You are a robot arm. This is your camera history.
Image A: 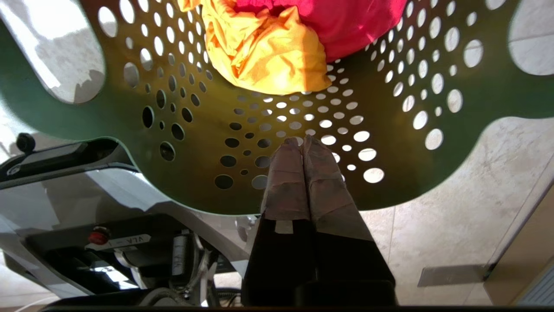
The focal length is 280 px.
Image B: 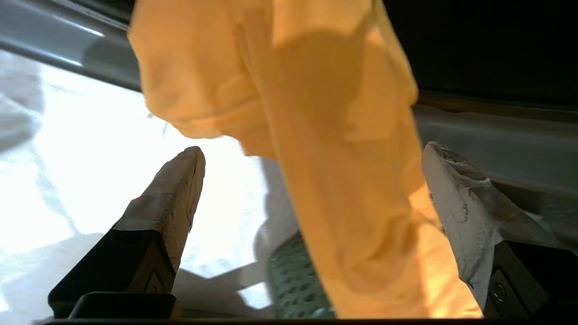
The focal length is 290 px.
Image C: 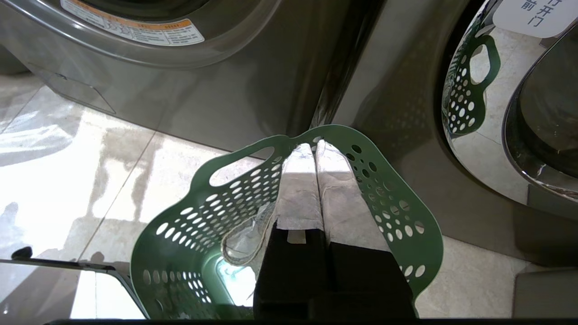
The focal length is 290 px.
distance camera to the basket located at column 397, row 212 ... 50.5 centimetres.
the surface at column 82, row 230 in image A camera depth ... 43.6 centimetres.
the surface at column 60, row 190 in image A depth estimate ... 38.2 centimetres.
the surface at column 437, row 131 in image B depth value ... 22.2 centimetres.
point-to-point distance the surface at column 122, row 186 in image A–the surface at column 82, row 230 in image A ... 14.4 centimetres.
